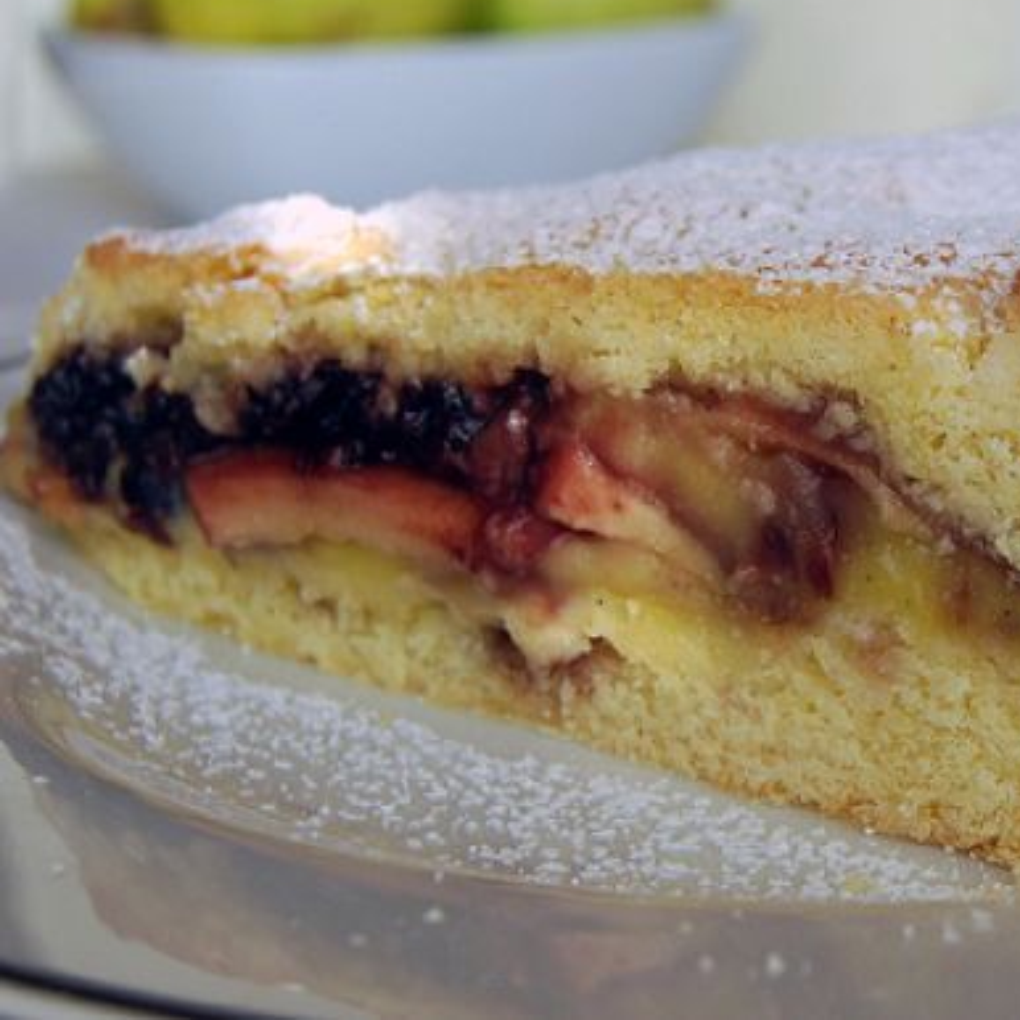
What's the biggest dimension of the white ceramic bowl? approx. 5.8in
